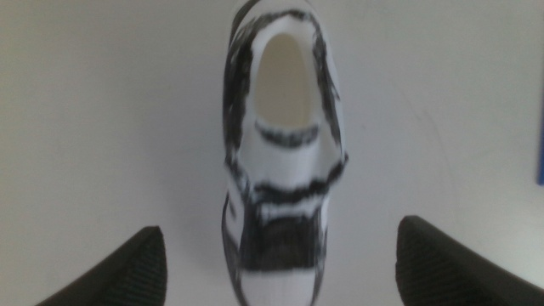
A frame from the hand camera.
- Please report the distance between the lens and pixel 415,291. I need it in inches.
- 4.2 inches.
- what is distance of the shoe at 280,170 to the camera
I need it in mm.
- 161 millimetres.
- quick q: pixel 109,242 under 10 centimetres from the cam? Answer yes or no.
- No.
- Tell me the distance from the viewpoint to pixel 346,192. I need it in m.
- 0.227 metres.
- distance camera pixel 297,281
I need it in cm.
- 19.6 centimetres.
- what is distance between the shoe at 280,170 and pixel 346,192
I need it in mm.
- 78 millimetres.
